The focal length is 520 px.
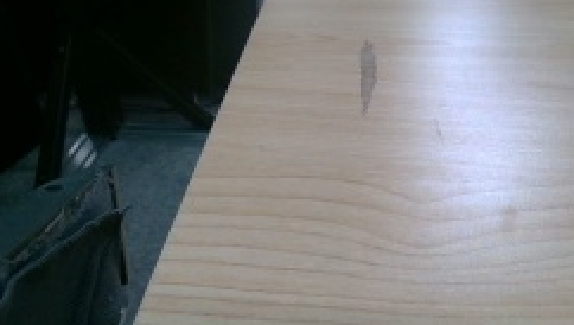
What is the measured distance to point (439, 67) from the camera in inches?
11.64

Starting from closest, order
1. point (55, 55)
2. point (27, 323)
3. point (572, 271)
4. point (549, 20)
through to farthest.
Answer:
1. point (27, 323)
2. point (572, 271)
3. point (549, 20)
4. point (55, 55)

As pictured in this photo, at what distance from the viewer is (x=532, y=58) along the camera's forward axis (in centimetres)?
30.5

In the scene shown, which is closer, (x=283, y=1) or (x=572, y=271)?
(x=572, y=271)

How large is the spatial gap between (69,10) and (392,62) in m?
0.928

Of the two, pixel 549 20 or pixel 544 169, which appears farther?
pixel 549 20

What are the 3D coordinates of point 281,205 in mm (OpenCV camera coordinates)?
(-2, 16, 199)

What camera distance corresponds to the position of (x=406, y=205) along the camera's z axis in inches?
7.77

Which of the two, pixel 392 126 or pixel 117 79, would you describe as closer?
pixel 392 126

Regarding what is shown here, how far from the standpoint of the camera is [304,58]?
30.6cm

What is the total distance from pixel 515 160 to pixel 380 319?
0.110m

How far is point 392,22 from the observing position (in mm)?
353

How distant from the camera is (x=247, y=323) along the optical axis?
0.154 metres

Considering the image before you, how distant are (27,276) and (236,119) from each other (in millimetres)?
188

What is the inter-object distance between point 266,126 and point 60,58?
3.082 feet

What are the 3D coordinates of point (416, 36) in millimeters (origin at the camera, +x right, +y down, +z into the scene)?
(84, -82, 333)

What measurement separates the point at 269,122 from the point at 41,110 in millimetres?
938

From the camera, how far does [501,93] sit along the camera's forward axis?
27.0 centimetres

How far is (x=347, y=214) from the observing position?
193mm

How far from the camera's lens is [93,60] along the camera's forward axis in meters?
1.156

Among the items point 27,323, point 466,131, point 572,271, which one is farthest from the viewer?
point 466,131

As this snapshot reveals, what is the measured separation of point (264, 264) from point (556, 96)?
0.627 ft

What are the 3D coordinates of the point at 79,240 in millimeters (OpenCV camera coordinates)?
(-29, 11, 75)
